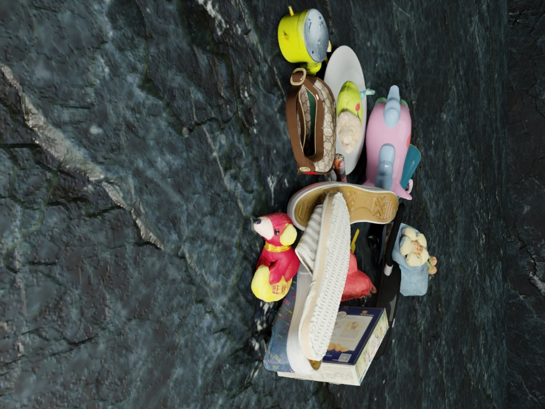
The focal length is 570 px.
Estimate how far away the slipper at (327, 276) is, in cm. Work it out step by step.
Edges: (341, 193), (312, 360)
Physical size across the line of sight ≈ 24.9 cm
Size in pixels = sqrt((341 - 312)^2 + (360 - 193)^2) = 169 px
Distance from the camera = focal length * physical size / size in pixels = 570 * 24.9 / 169 = 84.0 cm
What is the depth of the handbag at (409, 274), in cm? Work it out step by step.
Edges: (402, 223), (417, 295)
Physical size across the line of sight ≈ 17.0 cm
Size in pixels = sqrt((417 - 402)^2 + (295 - 223)^2) = 74 px
Distance from the camera = focal length * physical size / size in pixels = 570 * 17.0 / 74 = 130.9 cm
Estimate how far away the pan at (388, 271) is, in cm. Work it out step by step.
Edges: (403, 203), (377, 358)
Physical size across the line of sight ≈ 30.1 cm
Size in pixels = sqrt((403 - 377)^2 + (358 - 203)^2) = 157 px
Distance from the camera = focal length * physical size / size in pixels = 570 * 30.1 / 157 = 109.3 cm
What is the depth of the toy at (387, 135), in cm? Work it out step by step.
Edges: (396, 85), (396, 195)
Physical size across the line of sight ≈ 22.2 cm
Size in pixels = 195 - 85 = 110 px
Distance from the camera = focal length * physical size / size in pixels = 570 * 22.2 / 110 = 115.0 cm
